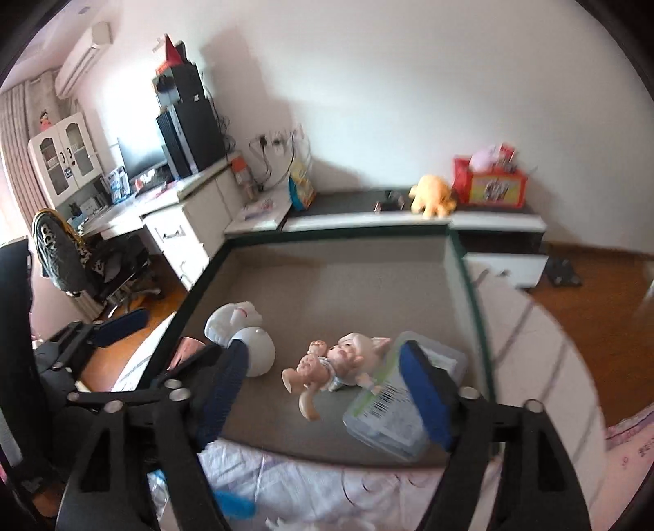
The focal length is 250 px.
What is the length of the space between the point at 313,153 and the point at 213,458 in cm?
127.1

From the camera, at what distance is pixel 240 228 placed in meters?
1.098

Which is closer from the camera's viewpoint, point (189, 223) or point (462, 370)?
point (462, 370)

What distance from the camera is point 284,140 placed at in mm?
1122

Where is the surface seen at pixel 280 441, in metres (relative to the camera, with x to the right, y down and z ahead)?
(-0.033, 0.130, 0.171)

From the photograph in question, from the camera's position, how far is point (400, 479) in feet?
0.430

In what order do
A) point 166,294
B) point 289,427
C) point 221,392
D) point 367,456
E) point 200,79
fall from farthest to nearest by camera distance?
1. point 166,294
2. point 200,79
3. point 289,427
4. point 367,456
5. point 221,392

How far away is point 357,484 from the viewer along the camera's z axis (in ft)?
0.446

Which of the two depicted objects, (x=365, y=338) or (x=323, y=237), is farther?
(x=323, y=237)

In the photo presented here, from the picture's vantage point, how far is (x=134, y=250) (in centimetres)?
137.9

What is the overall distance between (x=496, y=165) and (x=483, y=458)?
1.246m

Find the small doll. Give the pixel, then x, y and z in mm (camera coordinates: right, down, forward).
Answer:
[331, 368], at (6, 58, 158)

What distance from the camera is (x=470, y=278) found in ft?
0.607

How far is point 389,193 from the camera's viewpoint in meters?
1.090

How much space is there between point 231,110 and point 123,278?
1.250m

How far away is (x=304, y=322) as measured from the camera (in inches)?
10.12

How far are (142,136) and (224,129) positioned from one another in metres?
0.562

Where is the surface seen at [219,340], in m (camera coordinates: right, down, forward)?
(-0.092, 0.055, 0.208)

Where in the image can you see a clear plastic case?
(393, 409)
